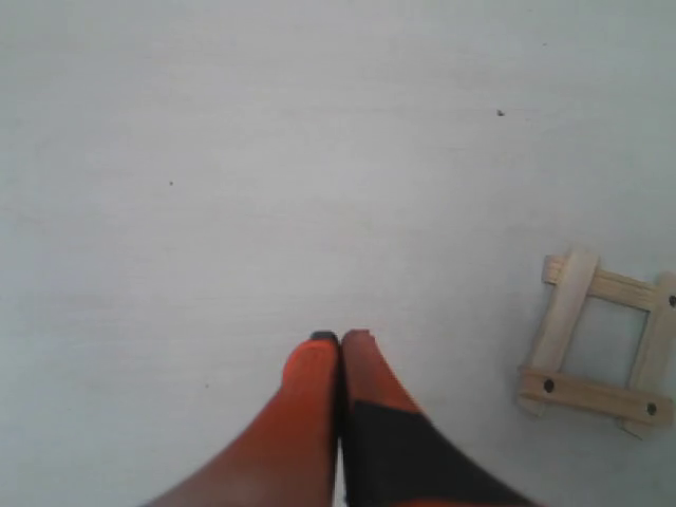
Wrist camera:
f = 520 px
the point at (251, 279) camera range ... 0.290 metres
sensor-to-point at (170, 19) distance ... 0.314 metres
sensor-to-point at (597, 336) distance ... 0.347 metres
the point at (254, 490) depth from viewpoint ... 0.061 metres
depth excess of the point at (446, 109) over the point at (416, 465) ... 0.289 metres
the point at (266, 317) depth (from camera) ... 0.287 metres
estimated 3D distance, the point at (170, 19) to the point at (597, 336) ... 0.337 metres
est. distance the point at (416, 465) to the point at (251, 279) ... 0.229 metres
